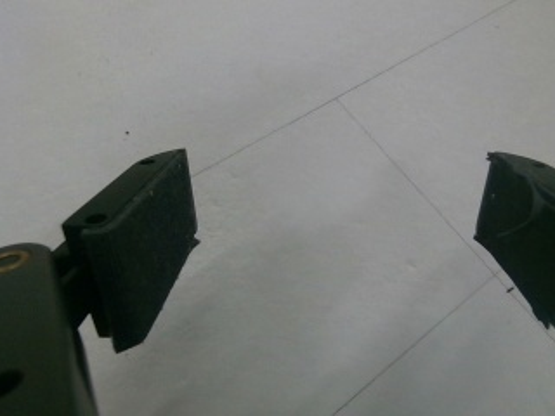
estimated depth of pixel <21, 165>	0.142 m
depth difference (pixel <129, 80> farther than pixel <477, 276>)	0.036 m
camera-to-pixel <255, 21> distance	0.175 m
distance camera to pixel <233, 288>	0.123 m
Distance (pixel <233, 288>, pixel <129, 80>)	0.098 m
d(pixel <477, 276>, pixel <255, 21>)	0.145 m
